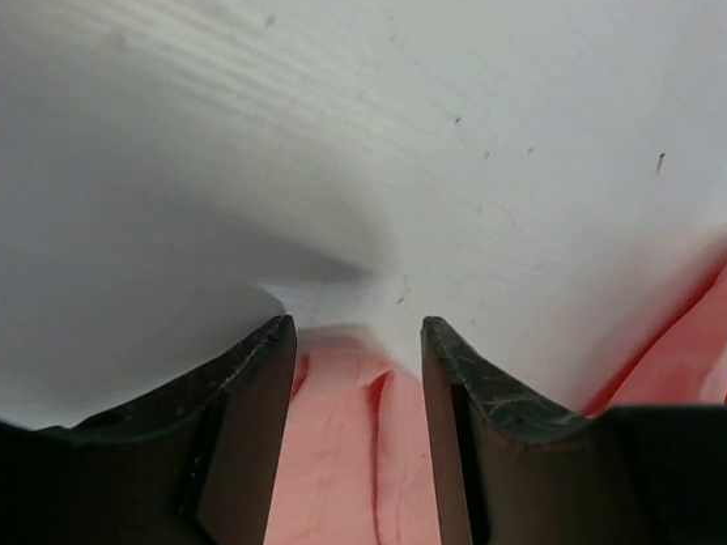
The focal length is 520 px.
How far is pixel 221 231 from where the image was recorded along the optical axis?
0.125 meters

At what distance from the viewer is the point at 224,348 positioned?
0.464ft

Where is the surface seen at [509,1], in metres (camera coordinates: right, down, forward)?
(0.040, -0.075, 0.139)

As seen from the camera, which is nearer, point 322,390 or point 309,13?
point 309,13

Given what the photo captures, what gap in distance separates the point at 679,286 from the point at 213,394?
29.2 cm

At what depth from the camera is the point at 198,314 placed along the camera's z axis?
132mm

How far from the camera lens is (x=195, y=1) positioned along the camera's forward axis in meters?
0.100

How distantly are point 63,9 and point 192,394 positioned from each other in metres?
0.071

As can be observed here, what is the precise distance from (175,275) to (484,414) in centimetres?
8.2

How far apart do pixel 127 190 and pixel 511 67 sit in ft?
0.366

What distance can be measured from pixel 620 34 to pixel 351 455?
0.177 m

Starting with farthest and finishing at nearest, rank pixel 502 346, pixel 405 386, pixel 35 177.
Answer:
pixel 502 346, pixel 405 386, pixel 35 177

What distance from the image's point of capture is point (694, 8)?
18.5 centimetres

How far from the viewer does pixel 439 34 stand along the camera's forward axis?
133mm

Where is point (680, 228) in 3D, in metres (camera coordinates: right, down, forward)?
(0.163, -0.023, 0.259)

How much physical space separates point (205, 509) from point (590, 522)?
5.9 cm

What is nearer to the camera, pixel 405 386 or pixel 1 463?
pixel 1 463

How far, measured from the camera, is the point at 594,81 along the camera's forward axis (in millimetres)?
173

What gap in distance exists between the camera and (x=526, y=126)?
165mm

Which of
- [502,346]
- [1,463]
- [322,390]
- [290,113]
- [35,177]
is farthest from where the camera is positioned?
[502,346]

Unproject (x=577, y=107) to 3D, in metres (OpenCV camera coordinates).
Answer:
(0.074, -0.057, 0.174)

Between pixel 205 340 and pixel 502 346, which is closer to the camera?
pixel 205 340

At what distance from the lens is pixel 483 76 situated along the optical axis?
5.76 inches
